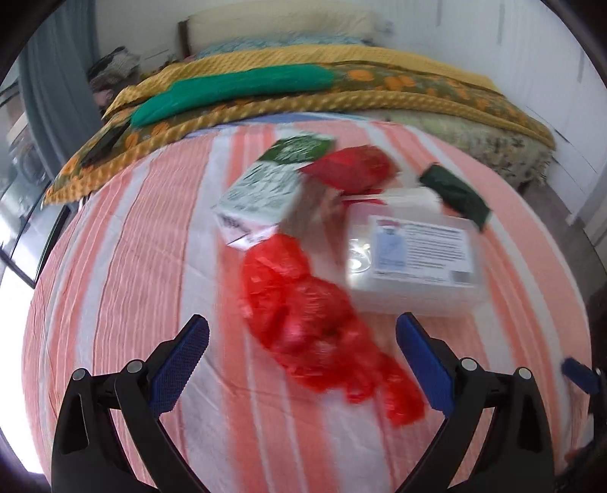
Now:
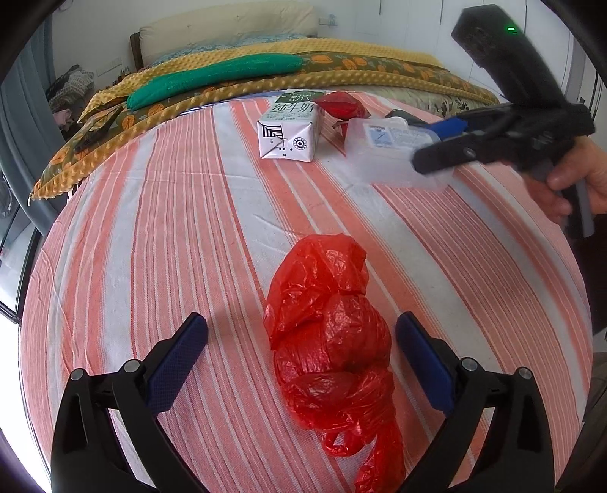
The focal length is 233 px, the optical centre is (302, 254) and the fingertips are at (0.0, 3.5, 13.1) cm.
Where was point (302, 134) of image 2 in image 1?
[266, 235]
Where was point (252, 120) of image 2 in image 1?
[246, 163]
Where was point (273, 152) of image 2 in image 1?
[239, 242]
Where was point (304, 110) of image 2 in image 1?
[281, 189]
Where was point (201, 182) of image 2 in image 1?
[160, 268]
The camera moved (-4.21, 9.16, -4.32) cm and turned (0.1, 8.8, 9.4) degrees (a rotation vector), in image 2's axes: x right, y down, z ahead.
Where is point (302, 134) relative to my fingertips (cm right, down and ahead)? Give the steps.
In image 1: (266, 235)
Lens distortion: too large to triangulate
Depth ≈ 17.1 cm
Right of the camera ≈ 0.0 cm
Down from the camera ≈ -9.8 cm
From the fingertips = (right, down, depth) - fingertips = (0.0, -9.8, 17.1) - (0.0, 3.5, 13.1) = (0.0, -13.3, 4.0) cm
Between the fingers? no
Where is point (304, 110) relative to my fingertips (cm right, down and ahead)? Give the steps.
In image 1: (281, 189)
Lens distortion: too large to triangulate
Depth ≈ 17.9 cm
Right of the camera ≈ 0.1 cm
Down from the camera ≈ -12.8 cm
From the fingertips = (right, down, depth) - fingertips = (0.1, -12.8, 17.9) - (0.0, 3.5, 13.1) = (0.1, -16.3, 4.8) cm
Between the fingers? no
